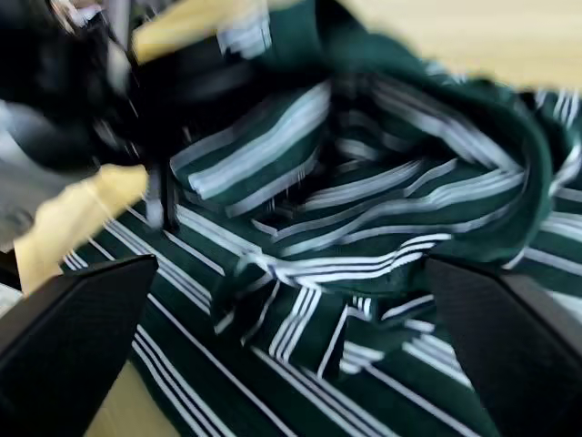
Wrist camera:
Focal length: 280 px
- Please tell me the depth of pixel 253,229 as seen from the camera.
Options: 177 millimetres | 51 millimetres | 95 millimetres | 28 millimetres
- 177 millimetres
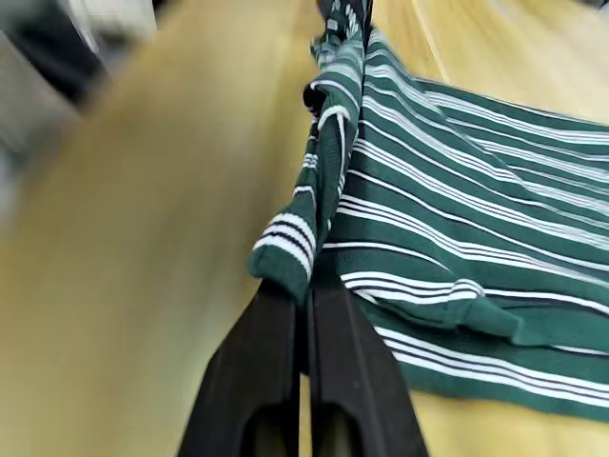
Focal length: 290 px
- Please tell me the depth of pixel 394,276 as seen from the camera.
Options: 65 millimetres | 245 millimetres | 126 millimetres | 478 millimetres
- 126 millimetres
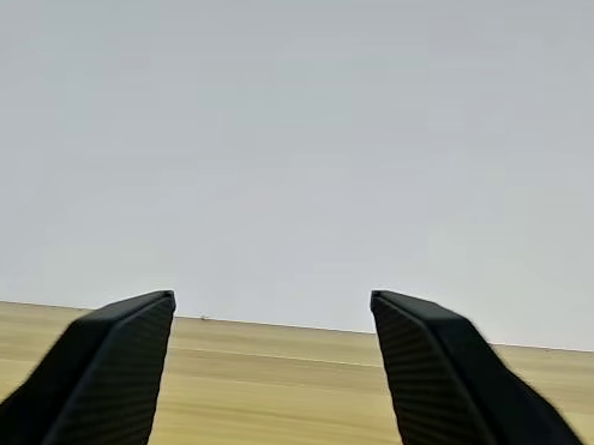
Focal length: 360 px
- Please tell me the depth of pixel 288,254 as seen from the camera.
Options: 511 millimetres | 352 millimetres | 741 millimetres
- 741 millimetres
